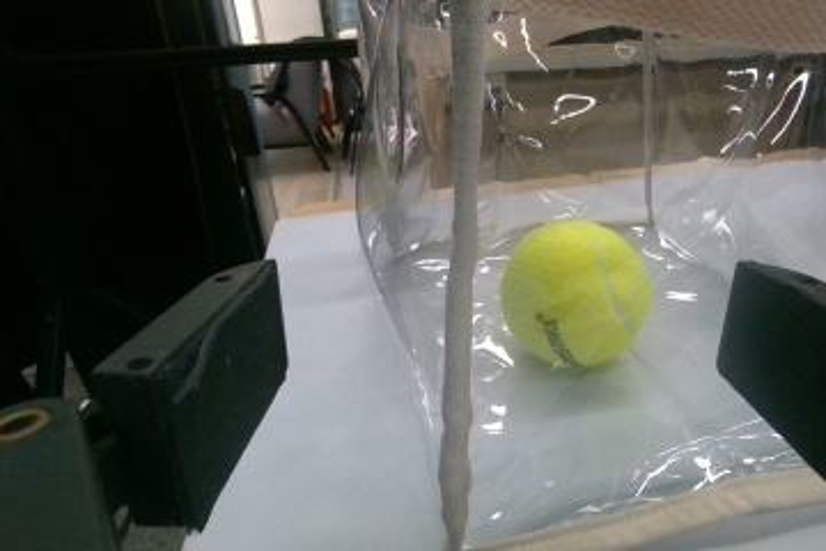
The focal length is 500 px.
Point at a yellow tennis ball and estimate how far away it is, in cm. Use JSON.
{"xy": [577, 295], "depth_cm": 22.1}
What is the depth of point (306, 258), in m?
0.380
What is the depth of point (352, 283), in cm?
33.9
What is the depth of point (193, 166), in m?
0.862
